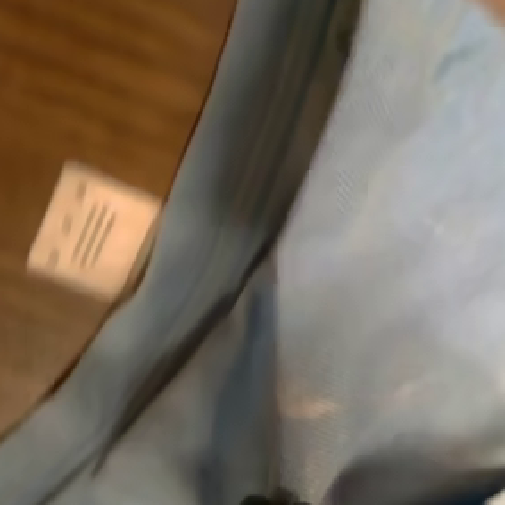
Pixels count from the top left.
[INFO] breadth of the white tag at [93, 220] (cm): 2.3
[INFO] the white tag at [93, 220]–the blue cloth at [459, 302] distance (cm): 9.3
